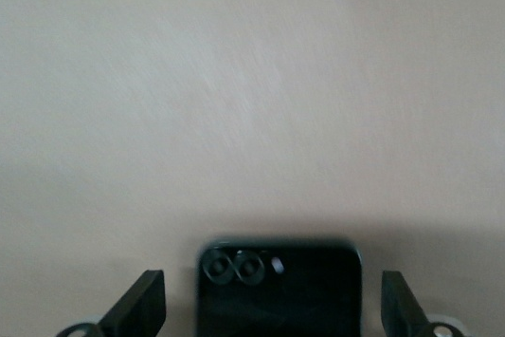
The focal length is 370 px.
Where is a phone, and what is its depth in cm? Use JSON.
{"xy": [279, 301], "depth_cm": 16.1}
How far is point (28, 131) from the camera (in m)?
0.175
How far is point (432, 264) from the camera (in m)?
0.170
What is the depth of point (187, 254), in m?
0.171
